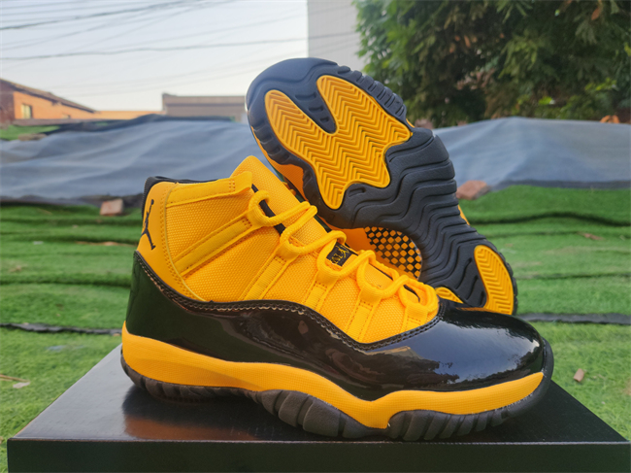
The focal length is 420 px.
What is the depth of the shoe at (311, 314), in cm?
28.5
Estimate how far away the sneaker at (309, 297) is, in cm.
28.5
